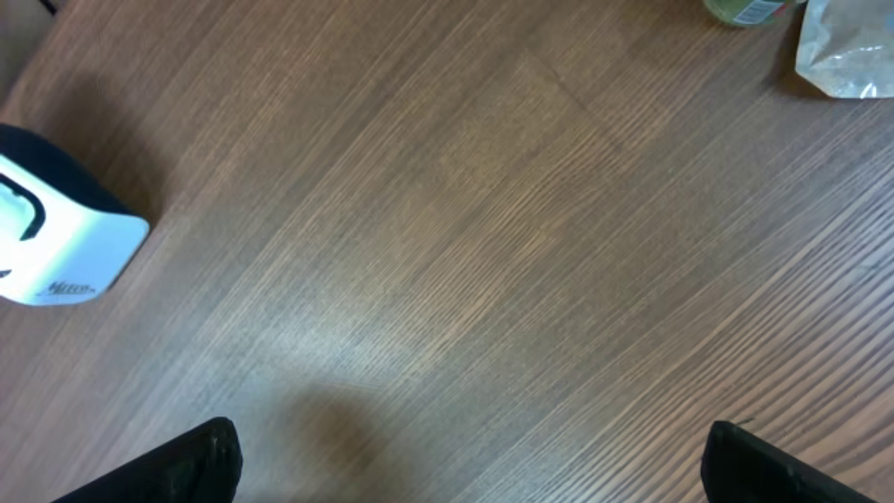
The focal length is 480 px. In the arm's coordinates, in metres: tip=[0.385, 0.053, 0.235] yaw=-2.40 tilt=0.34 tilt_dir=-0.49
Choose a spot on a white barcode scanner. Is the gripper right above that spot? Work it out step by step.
White barcode scanner: at (70, 231)
Where the gripper would land: (514, 279)
Gap right in the picture ≈ -0.288 m
Gap up in the picture ≈ 0.032 m
Picture right, in the arm's axes = (cos(yaw), sin(yaw)) = (cos(-2.40), sin(-2.40)) = (-0.737, -0.675)
Picture up, in the arm's axes = (-sin(yaw), cos(yaw)) = (0.675, -0.737)
Move = gap right · picture right + gap up · picture up = -0.288 · (-0.737, -0.675) + 0.032 · (0.675, -0.737) = (0.234, 0.171) m
Goal = tip + move = (0.385, 0.053) + (0.234, 0.171) = (0.619, 0.224) m
Length of the move = √(0.234² + 0.171²) = 0.290 m
Lined up (within 0.02 m)? 0.290 ≥ 0.02, so no
